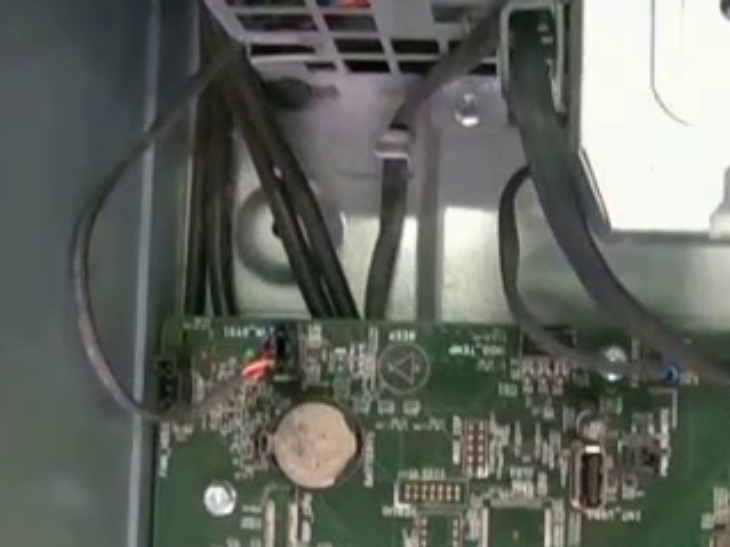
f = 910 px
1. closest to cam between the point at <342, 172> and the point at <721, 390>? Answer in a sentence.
The point at <721, 390> is closer to the camera.
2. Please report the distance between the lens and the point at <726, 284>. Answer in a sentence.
I'd say 0.224 m.
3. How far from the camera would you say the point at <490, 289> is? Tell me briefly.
About 0.233 m.
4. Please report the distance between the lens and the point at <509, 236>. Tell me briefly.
Roughly 0.231 m.
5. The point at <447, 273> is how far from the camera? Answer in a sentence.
I'd estimate 0.235 m.
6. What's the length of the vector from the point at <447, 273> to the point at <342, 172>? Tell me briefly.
Estimated: 0.039 m.
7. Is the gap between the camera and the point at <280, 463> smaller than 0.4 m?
Yes
